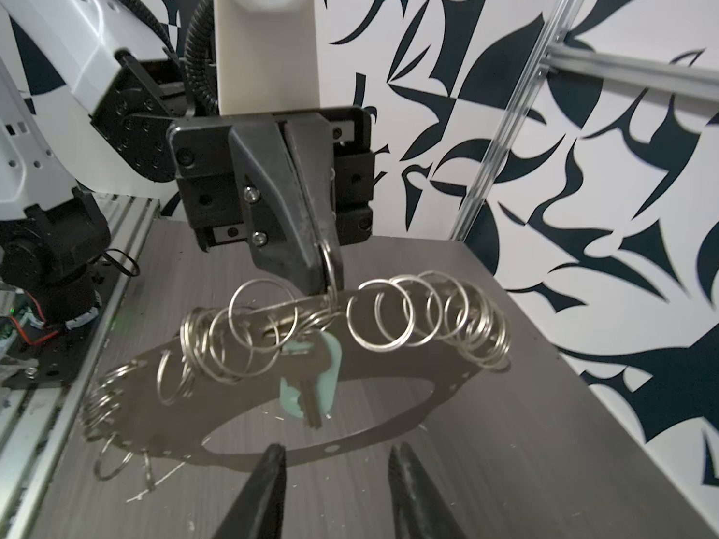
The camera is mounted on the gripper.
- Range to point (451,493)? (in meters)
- around 0.355m
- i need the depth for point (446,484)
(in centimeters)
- around 36.2cm
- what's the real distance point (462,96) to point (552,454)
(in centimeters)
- around 63.0cm
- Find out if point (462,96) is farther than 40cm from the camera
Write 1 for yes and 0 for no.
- 1
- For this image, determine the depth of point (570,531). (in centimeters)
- around 36.2cm
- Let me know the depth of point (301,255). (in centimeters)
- around 11.1cm
